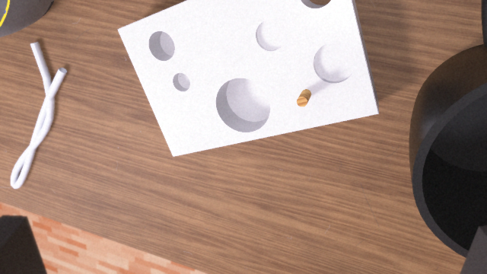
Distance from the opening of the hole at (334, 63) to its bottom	5 millimetres
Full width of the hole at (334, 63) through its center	25 millimetres
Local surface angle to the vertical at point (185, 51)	90 deg
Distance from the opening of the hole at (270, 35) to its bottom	4 millimetres
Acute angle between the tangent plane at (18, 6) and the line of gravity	2 deg
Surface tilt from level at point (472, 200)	84 deg
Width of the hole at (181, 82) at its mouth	13 millimetres
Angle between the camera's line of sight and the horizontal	60 deg
